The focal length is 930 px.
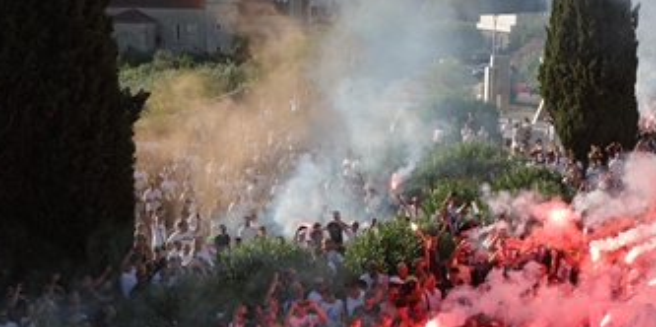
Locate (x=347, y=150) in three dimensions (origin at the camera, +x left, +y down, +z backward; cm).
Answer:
(-41, -26, -1895)

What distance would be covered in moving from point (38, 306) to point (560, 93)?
11.4 metres

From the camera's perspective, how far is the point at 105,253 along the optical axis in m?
9.81

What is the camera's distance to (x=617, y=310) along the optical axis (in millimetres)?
8328

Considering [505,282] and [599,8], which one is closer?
[505,282]

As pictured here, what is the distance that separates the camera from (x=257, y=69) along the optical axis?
121 feet

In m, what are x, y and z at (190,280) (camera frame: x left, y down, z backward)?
(1.39, 1.19, -9.52)

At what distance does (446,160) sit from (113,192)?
8.11 meters

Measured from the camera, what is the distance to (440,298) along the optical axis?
9.95 m

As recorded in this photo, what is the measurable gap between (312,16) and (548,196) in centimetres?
6129

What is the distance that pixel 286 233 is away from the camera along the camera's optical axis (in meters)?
15.2

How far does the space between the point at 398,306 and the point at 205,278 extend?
2.03 meters

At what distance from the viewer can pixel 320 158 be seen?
60.9ft

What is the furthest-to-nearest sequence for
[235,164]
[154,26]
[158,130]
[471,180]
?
[154,26]
[158,130]
[235,164]
[471,180]

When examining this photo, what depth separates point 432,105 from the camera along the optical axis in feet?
84.9

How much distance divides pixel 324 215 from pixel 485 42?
52406 mm

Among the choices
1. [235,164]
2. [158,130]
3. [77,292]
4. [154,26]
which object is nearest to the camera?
[77,292]

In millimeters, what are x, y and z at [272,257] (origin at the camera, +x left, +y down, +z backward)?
(598, 1029, -10221)

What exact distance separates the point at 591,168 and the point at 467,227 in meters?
4.88

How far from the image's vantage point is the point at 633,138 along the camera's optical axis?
686 inches

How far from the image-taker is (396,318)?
936 centimetres

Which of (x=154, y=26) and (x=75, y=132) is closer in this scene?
(x=75, y=132)

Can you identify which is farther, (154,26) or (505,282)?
(154,26)
